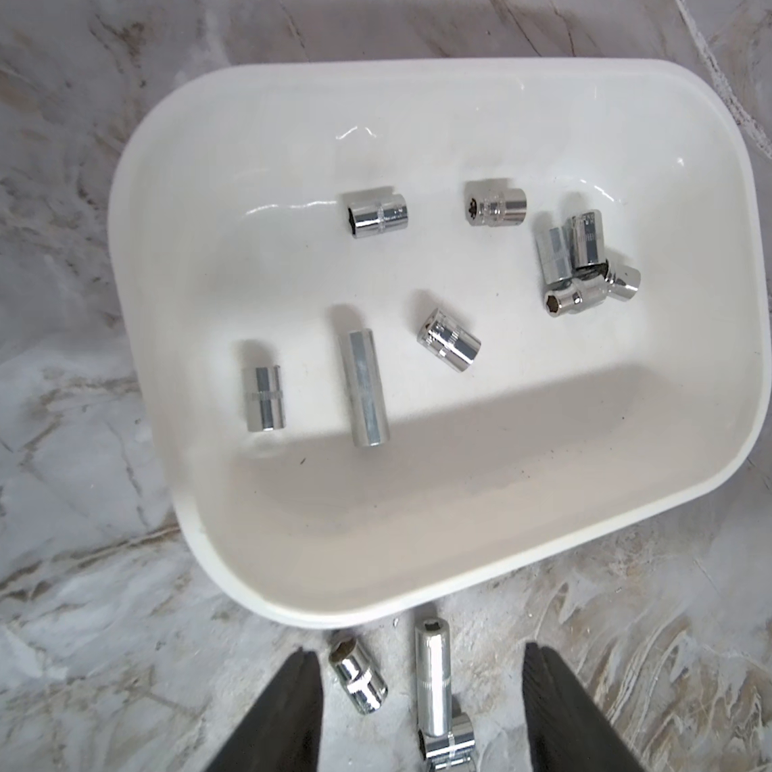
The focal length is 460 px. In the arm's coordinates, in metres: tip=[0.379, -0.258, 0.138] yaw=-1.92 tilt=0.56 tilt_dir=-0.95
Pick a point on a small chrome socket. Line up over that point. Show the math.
Small chrome socket: pixel (349, 658)
Spot straight below the gripper: (339, 530)
Gap right in the image ≈ 0.003 m
Gap up in the image ≈ -0.053 m
Image right, in the arm's axes = (cos(yaw), sin(yaw)) = (cos(-1.92), sin(-1.92)) = (-0.342, -0.940)
Image up, in the arm's axes = (-sin(yaw), cos(yaw)) = (0.940, -0.342)
Move = gap right × image right + gap up × image up = 0.003 × (-0.342, -0.940) + (-0.053) × (0.940, -0.342) = (-0.051, 0.015) m
Target = tip + move = (0.379, -0.258) + (-0.051, 0.015) = (0.328, -0.243) m
Length of the move = √((-0.051)² + 0.015²) = 0.053 m
Lined up before the move (within 0.02 m)? 0.053 ≥ 0.02, so no
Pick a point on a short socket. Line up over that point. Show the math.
Short socket: pixel (443, 334)
Spot straight below the gripper: (339, 530)
Gap right in the image ≈ 0.046 m
Gap up in the image ≈ 0.082 m
Image right, in the arm's axes = (cos(yaw), sin(yaw)) = (cos(-1.92), sin(-1.92)) = (-0.342, -0.940)
Image up, in the arm's axes = (-sin(yaw), cos(yaw)) = (0.940, -0.342)
Move = gap right × image right + gap up × image up = 0.046 × (-0.342, -0.940) + 0.082 × (0.940, -0.342) = (0.061, -0.071) m
Target = tip + move = (0.379, -0.258) + (0.061, -0.071) = (0.440, -0.329) m
Length of the move = √(0.061² + (-0.071)²) = 0.094 m
Lined up before the move (within 0.02 m)? 0.094 ≥ 0.02, so no
